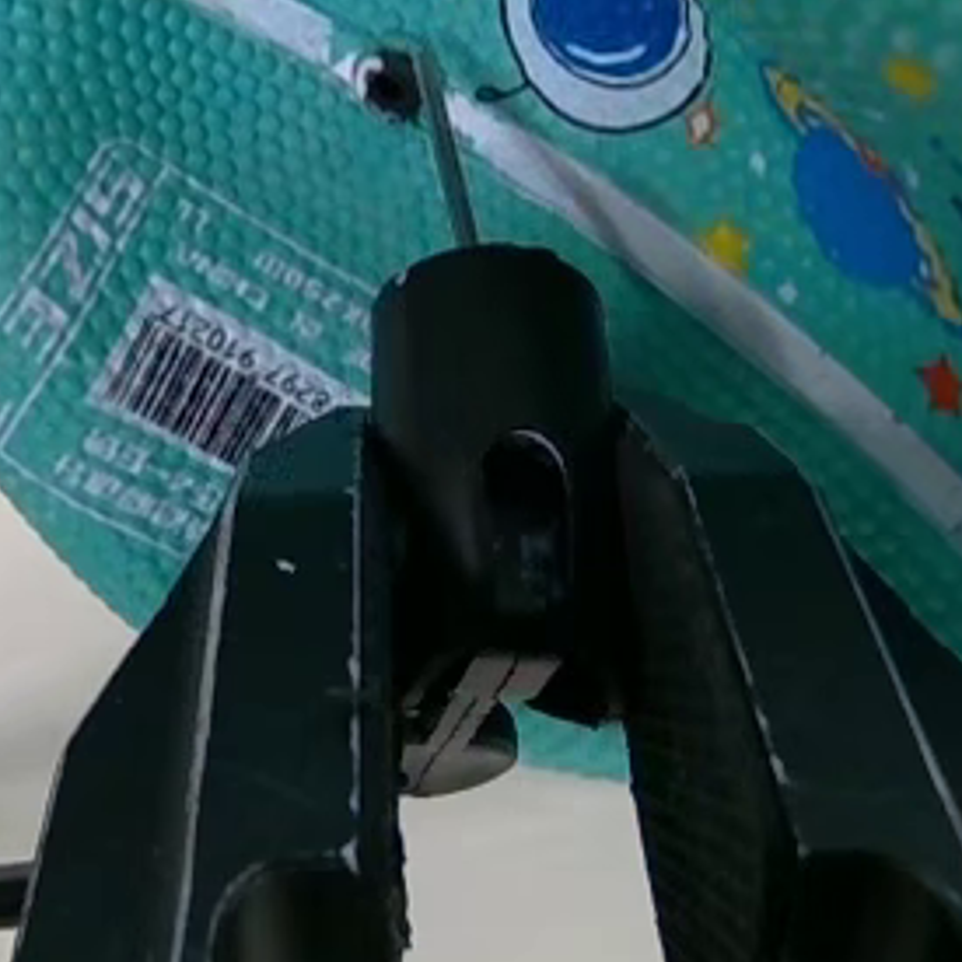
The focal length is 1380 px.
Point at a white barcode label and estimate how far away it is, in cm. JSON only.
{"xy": [204, 383], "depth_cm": 13.5}
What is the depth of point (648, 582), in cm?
8.5
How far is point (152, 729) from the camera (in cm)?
6.8
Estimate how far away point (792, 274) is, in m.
0.11
